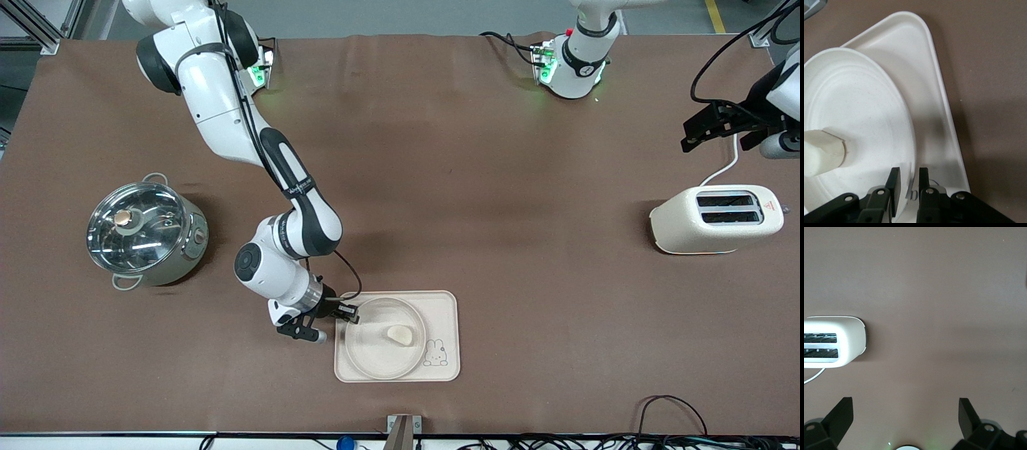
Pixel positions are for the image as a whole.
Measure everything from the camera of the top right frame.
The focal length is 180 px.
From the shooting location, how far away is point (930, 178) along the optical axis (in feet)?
0.546

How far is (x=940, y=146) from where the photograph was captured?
16.1 cm

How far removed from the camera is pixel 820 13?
240 mm

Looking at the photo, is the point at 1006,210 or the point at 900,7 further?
the point at 900,7

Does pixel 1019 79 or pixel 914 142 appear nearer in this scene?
pixel 1019 79

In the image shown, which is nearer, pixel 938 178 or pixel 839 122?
pixel 938 178

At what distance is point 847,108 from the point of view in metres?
0.214

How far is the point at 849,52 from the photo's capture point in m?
0.178

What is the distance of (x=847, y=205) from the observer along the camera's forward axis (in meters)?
0.104

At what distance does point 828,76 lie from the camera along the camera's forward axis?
0.217m

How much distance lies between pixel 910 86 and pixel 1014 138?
0.327 ft

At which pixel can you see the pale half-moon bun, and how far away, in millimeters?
(815, 152), 191 millimeters

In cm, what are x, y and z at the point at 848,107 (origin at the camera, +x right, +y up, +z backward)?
(-7.8, 0.5, -21.2)

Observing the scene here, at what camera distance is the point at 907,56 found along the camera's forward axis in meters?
0.173

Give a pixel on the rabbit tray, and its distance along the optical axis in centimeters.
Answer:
[924,60], 16.4 centimeters

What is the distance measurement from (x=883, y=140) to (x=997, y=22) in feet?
0.489

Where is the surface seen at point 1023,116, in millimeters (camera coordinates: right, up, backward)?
(81, -4, -130)

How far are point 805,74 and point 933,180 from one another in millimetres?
189

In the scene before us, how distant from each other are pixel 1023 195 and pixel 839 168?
203 mm

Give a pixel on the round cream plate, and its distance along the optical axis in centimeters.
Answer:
[854,98], 20.6 centimeters
